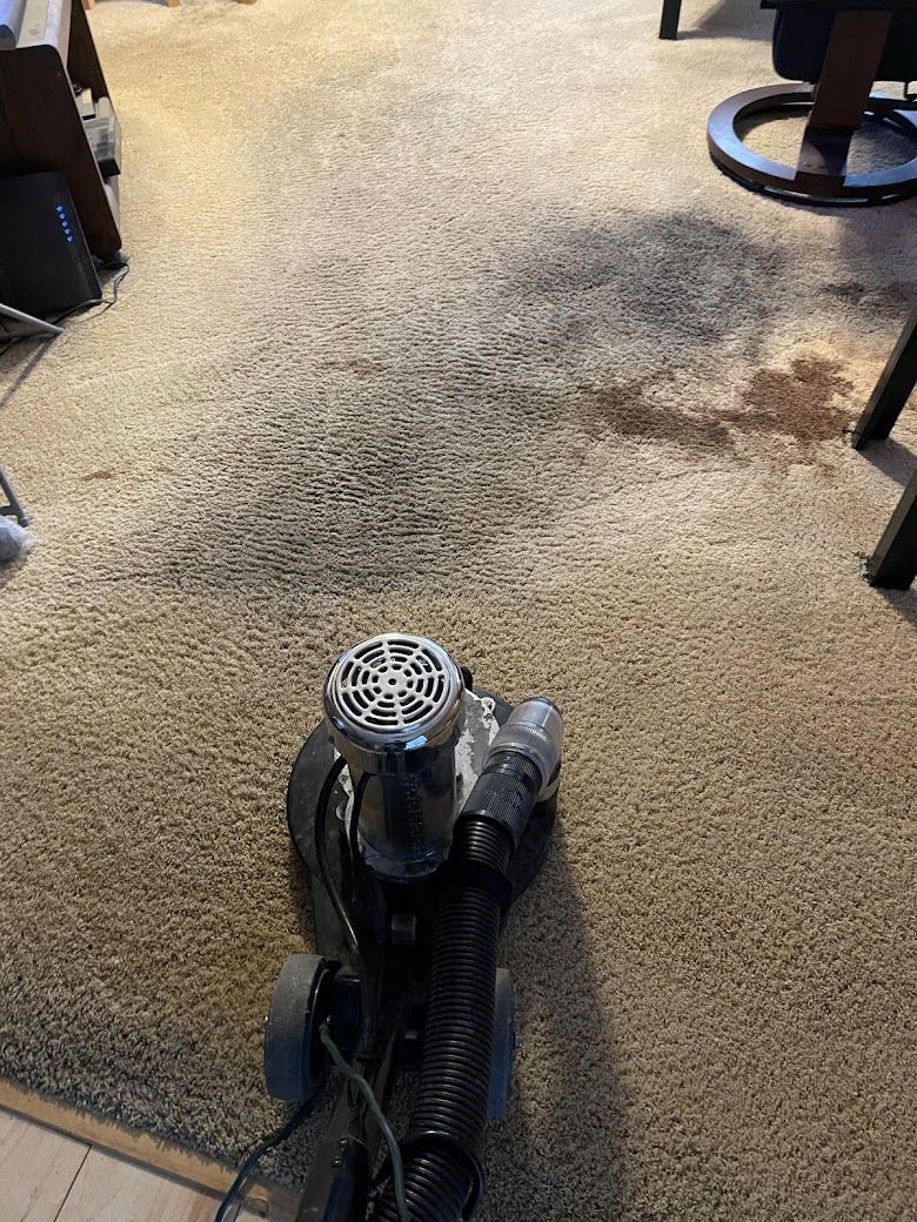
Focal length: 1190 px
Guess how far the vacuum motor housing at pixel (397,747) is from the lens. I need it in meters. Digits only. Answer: 1.34
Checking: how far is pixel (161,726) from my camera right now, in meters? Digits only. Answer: 1.86
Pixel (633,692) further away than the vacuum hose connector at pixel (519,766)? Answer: Yep.
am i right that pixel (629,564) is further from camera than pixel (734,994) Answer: Yep.
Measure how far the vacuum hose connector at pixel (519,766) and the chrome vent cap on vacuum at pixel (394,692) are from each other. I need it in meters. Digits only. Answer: 0.27
